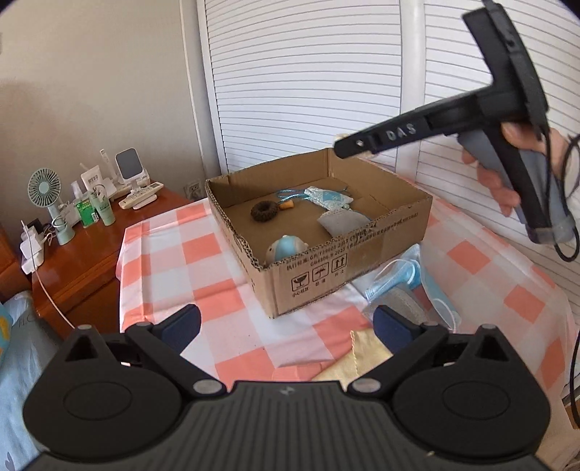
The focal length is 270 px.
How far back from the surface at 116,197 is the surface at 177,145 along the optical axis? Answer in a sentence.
The surface at 177,145 is 24.0 cm farther back.
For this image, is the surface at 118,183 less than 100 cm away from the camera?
yes
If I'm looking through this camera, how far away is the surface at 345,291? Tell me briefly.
Close to 31.3 cm.
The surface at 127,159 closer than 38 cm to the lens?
no
